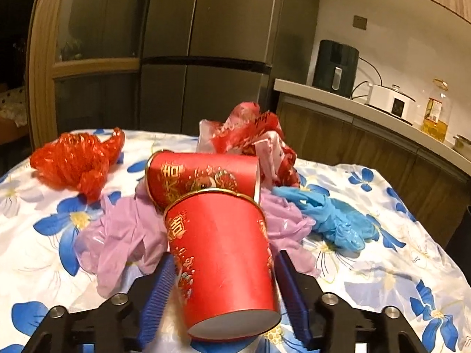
How wide do my fingers need to spread to hold the big red paper cup located at column 218, row 240 in centimeters? No need to be exact.
About 5 centimetres
What's the as-the-crow-flies distance from the big red paper cup located at column 218, row 240 to the red plastic bag located at column 77, row 160 in centimeters? No need to be exact.
About 20 centimetres
